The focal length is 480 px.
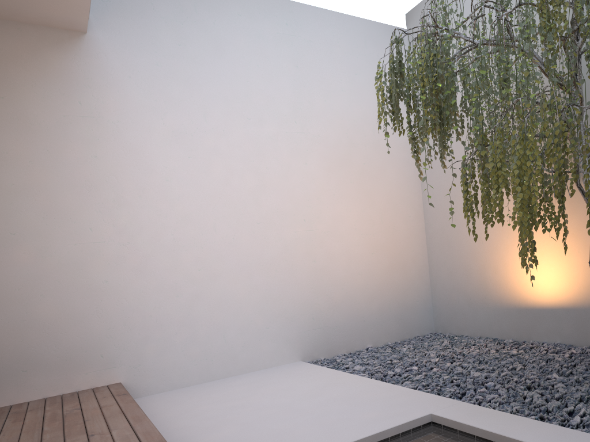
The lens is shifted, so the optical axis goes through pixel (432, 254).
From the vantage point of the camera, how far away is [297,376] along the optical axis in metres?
3.59

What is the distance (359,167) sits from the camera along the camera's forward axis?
4663 mm

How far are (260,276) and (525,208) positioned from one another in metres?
2.71

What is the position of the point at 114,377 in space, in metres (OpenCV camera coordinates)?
(-2.18, 0.86, 3.36)

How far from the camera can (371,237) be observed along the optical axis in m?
4.70

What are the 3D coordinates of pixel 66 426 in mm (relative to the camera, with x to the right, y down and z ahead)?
(-1768, 847, 2368)

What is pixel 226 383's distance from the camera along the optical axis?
11.9 feet

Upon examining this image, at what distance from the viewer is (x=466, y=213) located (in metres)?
2.44

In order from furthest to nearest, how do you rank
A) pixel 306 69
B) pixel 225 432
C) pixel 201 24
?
1. pixel 306 69
2. pixel 201 24
3. pixel 225 432

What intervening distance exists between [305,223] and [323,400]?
1.92 m

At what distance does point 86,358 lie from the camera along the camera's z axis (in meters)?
3.27

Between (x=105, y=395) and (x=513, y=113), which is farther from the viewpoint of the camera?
(x=105, y=395)

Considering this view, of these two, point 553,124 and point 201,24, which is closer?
point 553,124

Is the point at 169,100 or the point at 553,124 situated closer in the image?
the point at 553,124

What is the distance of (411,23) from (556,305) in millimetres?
3308

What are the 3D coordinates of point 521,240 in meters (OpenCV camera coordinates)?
(0.40, -0.06, 2.16)

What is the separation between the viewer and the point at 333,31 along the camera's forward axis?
15.0ft

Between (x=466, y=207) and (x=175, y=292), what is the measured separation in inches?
96.6

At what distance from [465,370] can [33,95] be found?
3.44m

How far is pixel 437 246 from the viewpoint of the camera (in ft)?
16.2

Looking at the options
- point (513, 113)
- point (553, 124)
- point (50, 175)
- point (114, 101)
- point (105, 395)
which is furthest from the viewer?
point (114, 101)

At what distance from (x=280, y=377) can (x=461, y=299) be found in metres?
1.85

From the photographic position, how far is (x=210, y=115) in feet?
12.7
